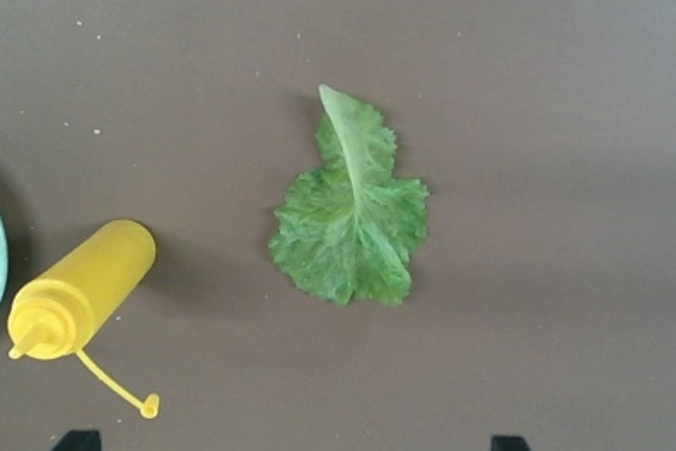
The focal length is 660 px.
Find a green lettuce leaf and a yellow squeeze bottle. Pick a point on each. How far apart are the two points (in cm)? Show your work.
Green lettuce leaf: at (350, 219), depth: about 48.3 cm
Yellow squeeze bottle: at (62, 308), depth: about 36.4 cm
Difference in the image plane: about 16.7 cm
Depth difference = 48.3 - 36.4 = 11.9 cm
Distance = sqrt(difference in the image plane^2 + depth difference^2) = sqrt(16.7^2 + 11.9^2) = 20.5 cm
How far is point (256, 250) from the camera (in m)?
0.51
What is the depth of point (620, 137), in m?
0.49
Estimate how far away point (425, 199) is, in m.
0.50
